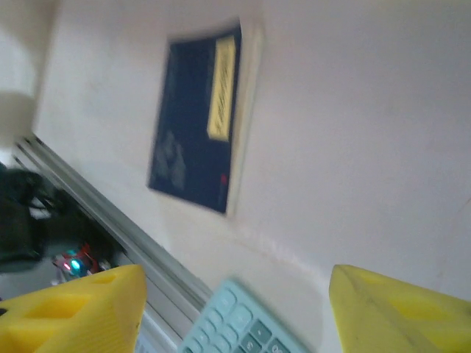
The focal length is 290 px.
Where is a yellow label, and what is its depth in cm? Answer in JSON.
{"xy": [224, 60], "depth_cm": 29.6}
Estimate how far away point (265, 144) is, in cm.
28.0
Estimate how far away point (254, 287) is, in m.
0.285
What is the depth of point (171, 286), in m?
0.351
